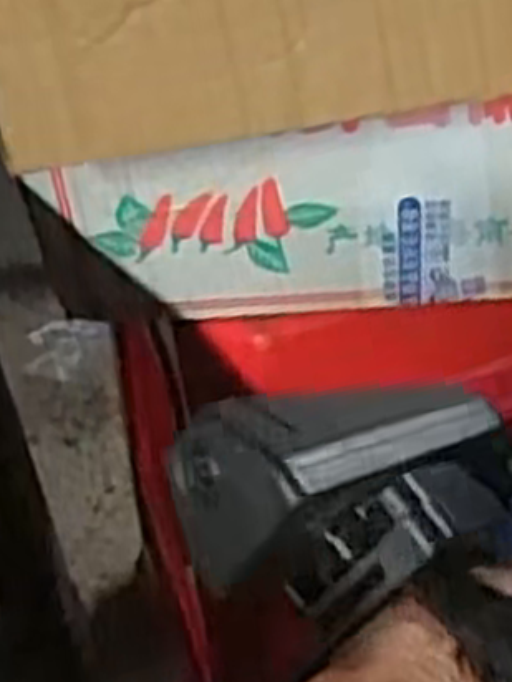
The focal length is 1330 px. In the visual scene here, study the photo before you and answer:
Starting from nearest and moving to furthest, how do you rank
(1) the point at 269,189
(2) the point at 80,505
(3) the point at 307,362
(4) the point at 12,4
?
(4) the point at 12,4, (1) the point at 269,189, (3) the point at 307,362, (2) the point at 80,505

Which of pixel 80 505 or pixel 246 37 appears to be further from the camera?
pixel 80 505

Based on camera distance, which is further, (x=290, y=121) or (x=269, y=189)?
(x=269, y=189)

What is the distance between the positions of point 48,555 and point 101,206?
0.313 m

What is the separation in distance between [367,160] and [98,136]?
11.1 centimetres

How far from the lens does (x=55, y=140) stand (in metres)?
0.464

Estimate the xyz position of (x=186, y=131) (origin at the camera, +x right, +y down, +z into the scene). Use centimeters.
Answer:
(-2.4, -7.4, 47.0)

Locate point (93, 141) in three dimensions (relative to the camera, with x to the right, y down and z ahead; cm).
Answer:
(-5.6, -7.0, 46.9)

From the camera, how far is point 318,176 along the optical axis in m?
0.526

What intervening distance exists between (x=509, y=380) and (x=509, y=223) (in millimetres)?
119

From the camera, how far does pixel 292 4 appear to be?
444mm

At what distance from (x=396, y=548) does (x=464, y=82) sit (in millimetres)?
248

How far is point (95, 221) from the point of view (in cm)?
55.1

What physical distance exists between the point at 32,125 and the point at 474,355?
0.253 meters

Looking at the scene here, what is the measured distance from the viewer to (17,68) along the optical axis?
0.454 meters

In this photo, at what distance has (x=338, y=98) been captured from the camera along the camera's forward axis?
0.456 metres

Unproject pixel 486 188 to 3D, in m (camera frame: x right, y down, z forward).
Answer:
(0.093, -0.062, 0.528)

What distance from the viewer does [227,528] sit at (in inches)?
9.71

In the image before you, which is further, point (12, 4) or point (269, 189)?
point (269, 189)

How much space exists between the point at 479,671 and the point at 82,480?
1.056m

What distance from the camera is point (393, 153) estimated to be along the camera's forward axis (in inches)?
20.35

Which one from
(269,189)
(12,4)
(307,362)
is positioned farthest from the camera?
(307,362)

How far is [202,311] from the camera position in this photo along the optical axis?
581 mm
